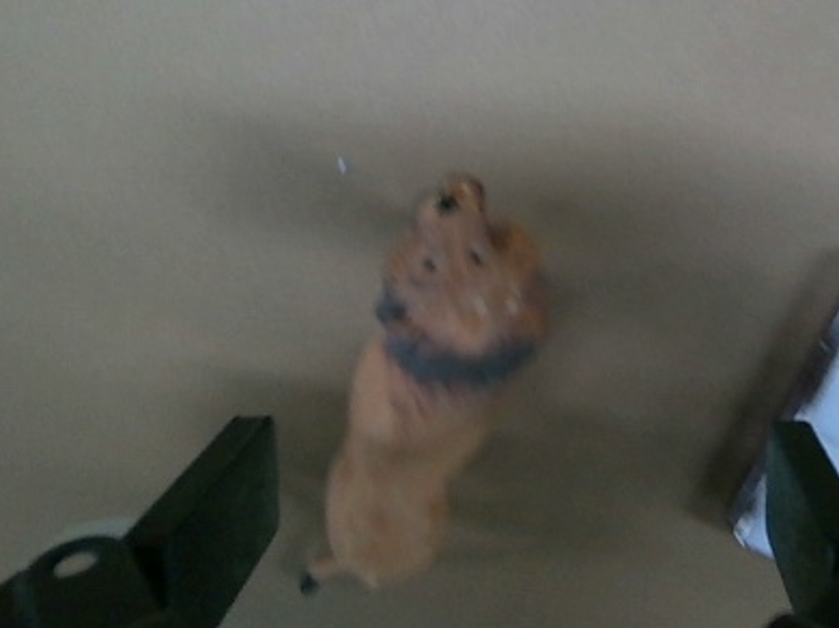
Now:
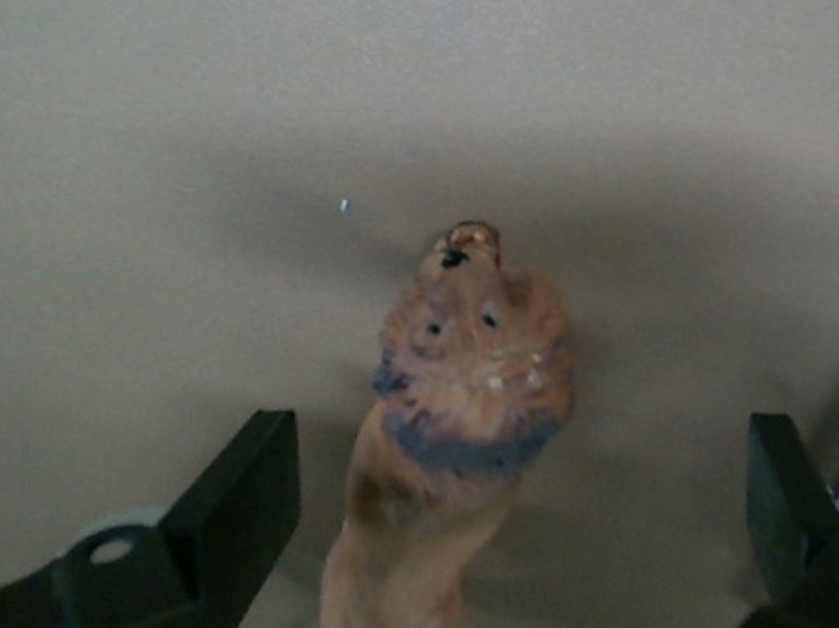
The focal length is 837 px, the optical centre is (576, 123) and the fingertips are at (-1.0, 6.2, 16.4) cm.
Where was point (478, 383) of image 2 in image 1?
[467, 310]
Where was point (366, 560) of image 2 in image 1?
[367, 464]
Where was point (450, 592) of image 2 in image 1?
[438, 498]
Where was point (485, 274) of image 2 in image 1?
[472, 220]
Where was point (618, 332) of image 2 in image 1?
[587, 281]
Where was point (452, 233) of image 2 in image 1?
[443, 183]
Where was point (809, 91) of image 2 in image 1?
[758, 68]
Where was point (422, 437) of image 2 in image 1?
[419, 354]
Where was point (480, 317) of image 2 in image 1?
[468, 255]
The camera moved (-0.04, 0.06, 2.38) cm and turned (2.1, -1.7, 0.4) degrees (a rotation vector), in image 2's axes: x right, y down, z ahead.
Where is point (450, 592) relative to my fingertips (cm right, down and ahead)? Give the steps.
In image 1: (438, 498)
Lens distortion: small
Without the rotation = (438, 498) rotated by (-2.1, 1.7, -0.4) degrees = (464, 535)
Parallax in y = 535 - 592 = -57 px
Pixels from centre = 535 - 123 = 412 px
Depth = (focal length * move down - pixels from centre * move ahead) / parallax = (837 * 0.06 - 412 * 2.38) / (-57) = (50.22 - 980.56) / (-57) = -930.34 / (-57) = 16.3 cm
Right of the camera = (x - centre x) * depth / focal length = (450 - 576) * 16.3 / 837 = -2.5 cm
Down from the camera = (y - centre y) * depth / focal length = (592 - 123) * 16.3 / 837 = 9.1 cm
From the fingertips = (right, down, depth) - fingertips = (-2.5, 9.1, 16.3) - (-1.0, 6.2, 16.4) = (-1.5, 2.9, -0.1) cm
Between the fingers? no
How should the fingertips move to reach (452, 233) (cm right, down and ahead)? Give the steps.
In image 1: (443, 183)
Lens distortion: small, but the parallax is too slight for a reliable depth
Depth ≈ 18.7 cm
Right of the camera = (x - centre x) * depth / focal length = (452 - 576) * 18.7 / 837 = -2.8 cm
Down from the camera = (y - centre y) * depth / focal length = (233 - 123) * 18.7 / 837 = 2.5 cm
From the fingertips = (right, down, depth) - fingertips = (-2.8, 2.5, 18.7) - (-1.0, 6.2, 16.4) = (-1.8, -3.7, 2.3) cm
Between the fingers? no
